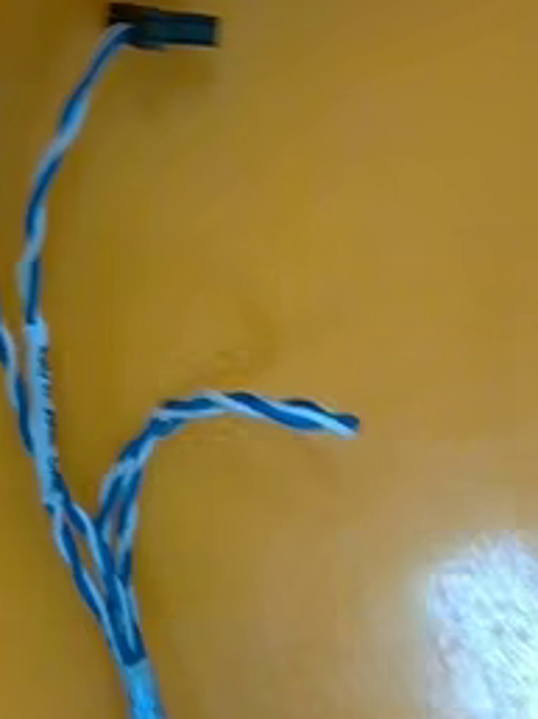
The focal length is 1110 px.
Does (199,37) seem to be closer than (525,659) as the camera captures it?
Yes

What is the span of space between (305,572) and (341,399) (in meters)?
0.02

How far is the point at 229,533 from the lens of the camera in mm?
149

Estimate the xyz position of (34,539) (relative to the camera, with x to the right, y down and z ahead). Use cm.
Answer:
(-3.1, 2.4, 14.4)

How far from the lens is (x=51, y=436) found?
0.14 metres

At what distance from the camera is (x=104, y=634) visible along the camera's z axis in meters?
0.15

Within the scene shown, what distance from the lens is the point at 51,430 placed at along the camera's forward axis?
141 millimetres

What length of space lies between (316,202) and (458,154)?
0.061ft

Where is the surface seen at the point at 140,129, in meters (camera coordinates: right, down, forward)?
(-0.016, -0.028, 0.138)

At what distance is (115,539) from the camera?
0.15m

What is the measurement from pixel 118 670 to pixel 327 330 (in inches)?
2.14

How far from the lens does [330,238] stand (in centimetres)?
14.4

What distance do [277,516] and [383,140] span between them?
50mm

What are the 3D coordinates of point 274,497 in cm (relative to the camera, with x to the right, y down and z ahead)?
(0.1, 1.9, 14.9)

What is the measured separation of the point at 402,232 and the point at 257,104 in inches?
0.97

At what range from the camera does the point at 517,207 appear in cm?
14.8

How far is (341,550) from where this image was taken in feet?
0.50

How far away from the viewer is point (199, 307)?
0.14 m

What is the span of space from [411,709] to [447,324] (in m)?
0.05
